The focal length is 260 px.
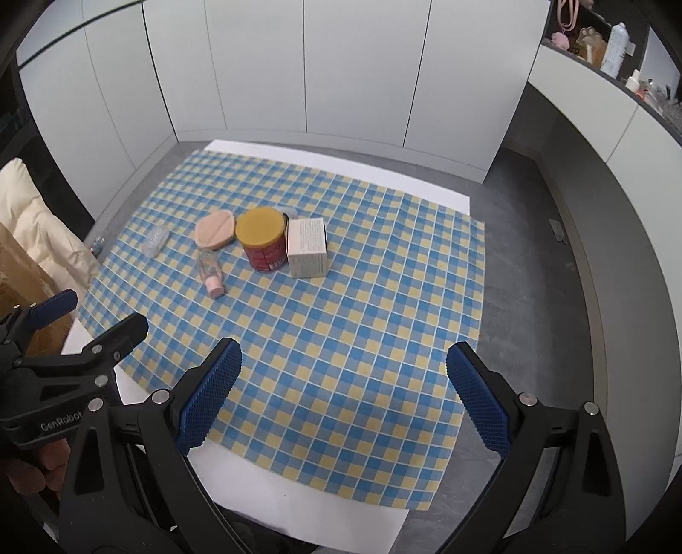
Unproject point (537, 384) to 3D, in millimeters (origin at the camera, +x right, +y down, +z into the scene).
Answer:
(681, 403, 660)

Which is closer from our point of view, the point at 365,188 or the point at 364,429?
the point at 364,429

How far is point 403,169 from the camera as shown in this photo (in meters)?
1.163

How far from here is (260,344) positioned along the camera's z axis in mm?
272

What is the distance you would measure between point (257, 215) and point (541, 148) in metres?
1.935

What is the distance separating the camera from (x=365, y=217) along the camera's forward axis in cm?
37.2

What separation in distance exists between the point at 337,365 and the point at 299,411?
0.065 meters

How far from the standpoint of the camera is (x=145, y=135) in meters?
1.013

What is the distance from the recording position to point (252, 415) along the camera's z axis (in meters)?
0.230

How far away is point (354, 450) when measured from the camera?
217 millimetres

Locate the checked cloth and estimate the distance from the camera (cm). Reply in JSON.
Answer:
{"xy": [362, 341], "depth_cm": 27.9}

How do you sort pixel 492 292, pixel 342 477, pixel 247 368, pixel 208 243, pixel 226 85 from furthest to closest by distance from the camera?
1. pixel 226 85
2. pixel 492 292
3. pixel 208 243
4. pixel 247 368
5. pixel 342 477

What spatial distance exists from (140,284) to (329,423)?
317 millimetres

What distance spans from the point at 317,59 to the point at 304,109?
0.265m

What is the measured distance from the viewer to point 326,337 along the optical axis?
280 mm

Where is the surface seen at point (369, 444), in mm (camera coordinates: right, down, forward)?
(27, 177, 220)

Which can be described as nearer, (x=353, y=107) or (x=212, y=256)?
(x=212, y=256)

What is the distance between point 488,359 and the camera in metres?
0.718
